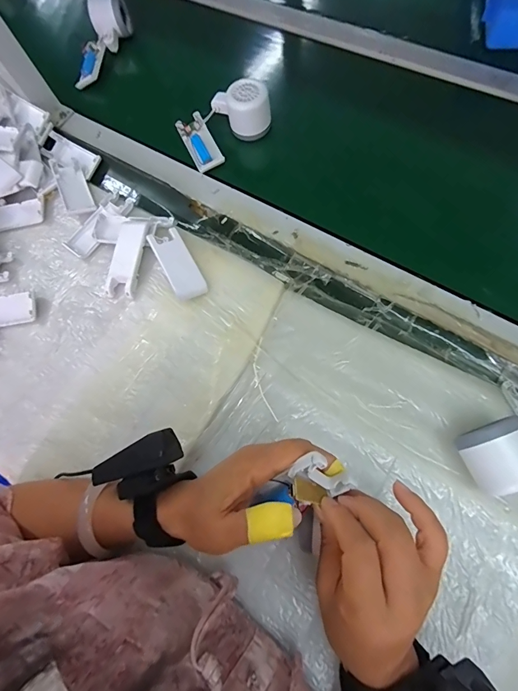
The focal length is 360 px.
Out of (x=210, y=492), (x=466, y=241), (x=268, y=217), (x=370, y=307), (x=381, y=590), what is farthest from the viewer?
(x=466, y=241)

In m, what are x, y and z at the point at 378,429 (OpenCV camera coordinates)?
(0.123, 0.086, 0.373)

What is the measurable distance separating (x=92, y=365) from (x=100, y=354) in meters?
0.016

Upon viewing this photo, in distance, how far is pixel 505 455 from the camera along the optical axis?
295 millimetres

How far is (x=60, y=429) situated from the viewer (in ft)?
1.324

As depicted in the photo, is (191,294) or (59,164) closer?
(191,294)

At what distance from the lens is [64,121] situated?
1.868 feet

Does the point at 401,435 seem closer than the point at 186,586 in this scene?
No

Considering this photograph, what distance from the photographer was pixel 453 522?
0.335 metres

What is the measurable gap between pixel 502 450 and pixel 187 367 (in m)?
0.309

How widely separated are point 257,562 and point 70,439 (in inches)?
9.25

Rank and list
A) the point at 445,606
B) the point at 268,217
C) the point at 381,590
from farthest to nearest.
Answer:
1. the point at 268,217
2. the point at 445,606
3. the point at 381,590

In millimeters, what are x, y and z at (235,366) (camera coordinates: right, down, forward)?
(-27, 24, 405)

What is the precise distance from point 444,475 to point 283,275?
273mm

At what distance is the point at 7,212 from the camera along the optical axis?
51.3 centimetres

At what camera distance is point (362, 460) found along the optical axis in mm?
363

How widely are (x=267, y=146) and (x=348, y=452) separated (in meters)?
0.449

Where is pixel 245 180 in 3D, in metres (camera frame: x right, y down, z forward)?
(-0.021, -0.257, 0.565)

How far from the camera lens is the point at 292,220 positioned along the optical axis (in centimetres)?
46.5

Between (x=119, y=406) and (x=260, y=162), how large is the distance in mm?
411

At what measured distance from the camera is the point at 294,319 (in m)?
0.415

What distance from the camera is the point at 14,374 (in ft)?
1.444

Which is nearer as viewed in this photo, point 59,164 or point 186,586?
point 186,586
